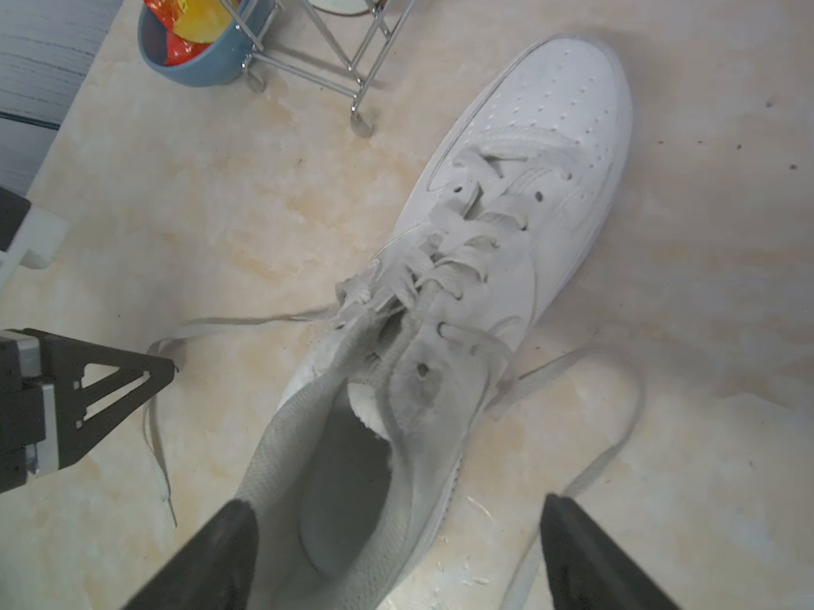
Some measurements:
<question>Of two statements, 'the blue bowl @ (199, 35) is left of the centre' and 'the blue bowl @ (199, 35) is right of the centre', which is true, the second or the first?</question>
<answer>the first</answer>
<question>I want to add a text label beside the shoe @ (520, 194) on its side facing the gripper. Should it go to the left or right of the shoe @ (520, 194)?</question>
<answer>left</answer>
